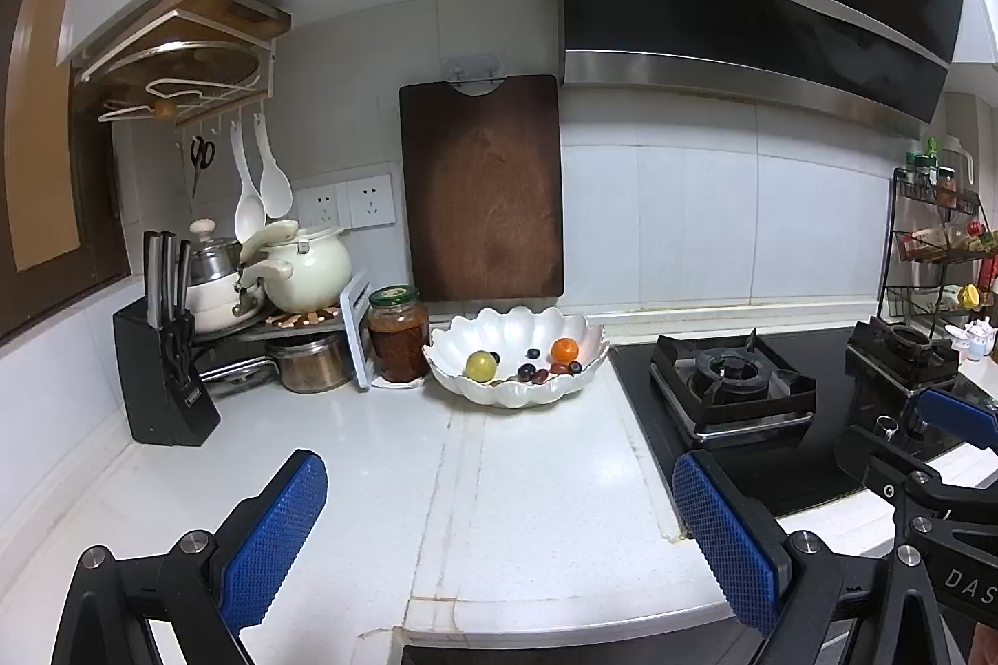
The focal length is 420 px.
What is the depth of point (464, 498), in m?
0.43
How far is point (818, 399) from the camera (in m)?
0.50
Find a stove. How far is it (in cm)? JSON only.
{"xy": [785, 465], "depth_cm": 39.8}
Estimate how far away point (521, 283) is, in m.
0.73
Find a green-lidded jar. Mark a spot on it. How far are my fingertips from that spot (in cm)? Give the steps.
Where the fingertips would meet: at (498, 441), depth: about 13.1 cm
Green-lidded jar: at (399, 316), depth: about 63.9 cm
Forward = object depth - fingertip depth = 63.9 - 13.1 = 50.8 cm
Right of the fingertips: about -15.3 cm
Down from the fingertips: about -5.8 cm
Straight-line distance = sqrt(forward^2 + right^2 + down^2) = sqrt(50.8^2 + (-15.3)^2 + (-5.8)^2) = 53.4 cm
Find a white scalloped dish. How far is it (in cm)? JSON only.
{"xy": [517, 332], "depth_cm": 75.9}
